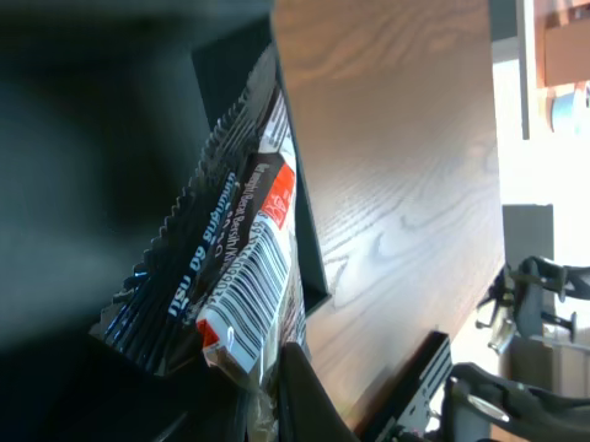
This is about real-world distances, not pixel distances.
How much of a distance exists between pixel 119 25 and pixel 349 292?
0.326 meters

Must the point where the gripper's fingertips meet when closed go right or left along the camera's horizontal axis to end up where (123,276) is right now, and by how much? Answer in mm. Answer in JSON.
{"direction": "left", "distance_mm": 97}

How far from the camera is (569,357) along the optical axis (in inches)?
107.23

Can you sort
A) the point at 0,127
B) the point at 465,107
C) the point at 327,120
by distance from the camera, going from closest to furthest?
the point at 0,127, the point at 327,120, the point at 465,107

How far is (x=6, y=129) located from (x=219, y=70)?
0.127 m

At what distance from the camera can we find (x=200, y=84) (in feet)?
0.888

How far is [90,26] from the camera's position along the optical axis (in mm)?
217

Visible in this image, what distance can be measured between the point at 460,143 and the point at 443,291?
234 millimetres

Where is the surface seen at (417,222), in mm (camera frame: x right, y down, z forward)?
(162, 3, 550)

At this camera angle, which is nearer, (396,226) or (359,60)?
(359,60)

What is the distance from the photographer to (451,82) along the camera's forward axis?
2.017 feet

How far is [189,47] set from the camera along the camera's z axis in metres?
0.267

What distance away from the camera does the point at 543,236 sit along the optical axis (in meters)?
2.698

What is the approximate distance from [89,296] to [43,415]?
0.224ft

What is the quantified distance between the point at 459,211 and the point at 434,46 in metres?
0.256

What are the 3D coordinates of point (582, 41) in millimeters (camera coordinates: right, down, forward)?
(655, -413, 969)

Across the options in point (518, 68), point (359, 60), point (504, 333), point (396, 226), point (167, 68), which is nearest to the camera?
point (167, 68)

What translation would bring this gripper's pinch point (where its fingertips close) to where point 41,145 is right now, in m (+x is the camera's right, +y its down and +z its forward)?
(-0.126, -0.074, 0.106)

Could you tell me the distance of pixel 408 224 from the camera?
0.531 m

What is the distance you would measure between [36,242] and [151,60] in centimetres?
13.1

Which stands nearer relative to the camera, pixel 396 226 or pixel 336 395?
pixel 336 395

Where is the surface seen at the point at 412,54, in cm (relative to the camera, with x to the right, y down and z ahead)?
(14.6, -21.0, 51.5)

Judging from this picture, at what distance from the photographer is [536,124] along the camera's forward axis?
0.993 m

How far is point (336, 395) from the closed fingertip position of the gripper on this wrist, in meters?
0.367

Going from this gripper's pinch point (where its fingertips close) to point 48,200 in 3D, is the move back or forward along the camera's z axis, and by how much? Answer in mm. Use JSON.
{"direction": "forward", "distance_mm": 110}

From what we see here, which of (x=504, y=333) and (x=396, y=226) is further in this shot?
(x=504, y=333)

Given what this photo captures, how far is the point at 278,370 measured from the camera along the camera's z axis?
7.9cm
